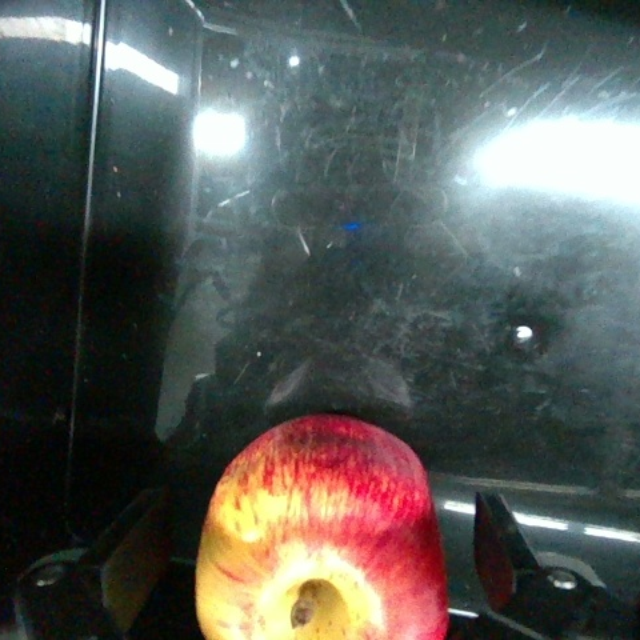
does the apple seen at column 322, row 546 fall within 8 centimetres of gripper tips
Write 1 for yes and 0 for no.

1

